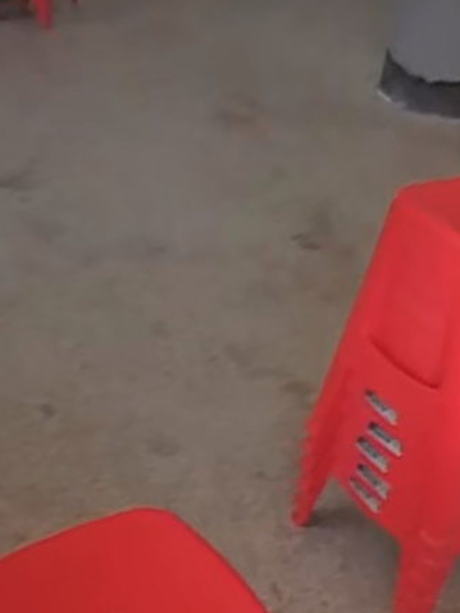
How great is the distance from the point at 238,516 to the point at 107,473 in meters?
0.31

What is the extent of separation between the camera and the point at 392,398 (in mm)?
1309

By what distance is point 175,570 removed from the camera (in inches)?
35.05

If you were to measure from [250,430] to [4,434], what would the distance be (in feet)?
1.77

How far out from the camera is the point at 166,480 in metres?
1.71

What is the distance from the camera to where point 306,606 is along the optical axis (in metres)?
1.42

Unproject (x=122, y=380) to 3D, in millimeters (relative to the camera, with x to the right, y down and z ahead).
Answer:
(-254, 181, 2063)

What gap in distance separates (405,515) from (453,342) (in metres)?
0.32

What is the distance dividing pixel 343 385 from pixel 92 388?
80.4 centimetres

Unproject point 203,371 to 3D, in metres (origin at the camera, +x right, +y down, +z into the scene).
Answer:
(-0.062, 0.160, 2.053)

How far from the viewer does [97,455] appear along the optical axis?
5.815ft

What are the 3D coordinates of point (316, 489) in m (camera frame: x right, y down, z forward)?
(0.162, 0.348, 1.557)

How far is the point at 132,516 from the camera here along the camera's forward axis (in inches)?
37.69

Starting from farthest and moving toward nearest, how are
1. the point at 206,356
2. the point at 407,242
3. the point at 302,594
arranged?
the point at 206,356, the point at 302,594, the point at 407,242

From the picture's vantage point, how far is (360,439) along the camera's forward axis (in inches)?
54.92

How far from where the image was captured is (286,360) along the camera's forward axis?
83.98 inches

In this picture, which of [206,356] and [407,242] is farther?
[206,356]

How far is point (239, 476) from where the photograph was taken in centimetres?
172.8

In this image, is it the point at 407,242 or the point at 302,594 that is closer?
the point at 407,242

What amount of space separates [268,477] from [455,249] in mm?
718

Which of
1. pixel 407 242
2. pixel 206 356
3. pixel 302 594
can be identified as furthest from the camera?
pixel 206 356

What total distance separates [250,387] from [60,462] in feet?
1.56
